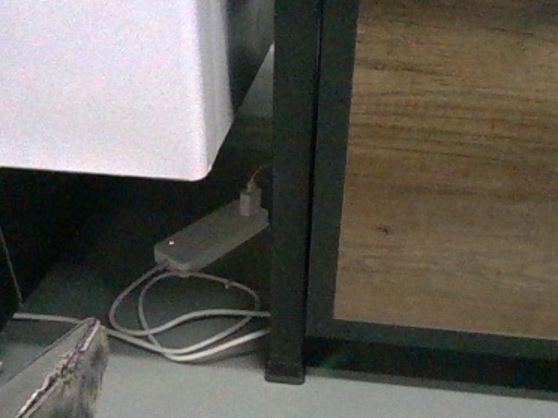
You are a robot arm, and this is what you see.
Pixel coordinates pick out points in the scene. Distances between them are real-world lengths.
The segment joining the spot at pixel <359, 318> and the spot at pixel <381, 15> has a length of 0.348m.
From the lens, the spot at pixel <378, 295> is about 0.673m away.
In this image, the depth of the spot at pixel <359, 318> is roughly 0.697m.
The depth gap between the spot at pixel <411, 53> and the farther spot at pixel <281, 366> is 0.237m.
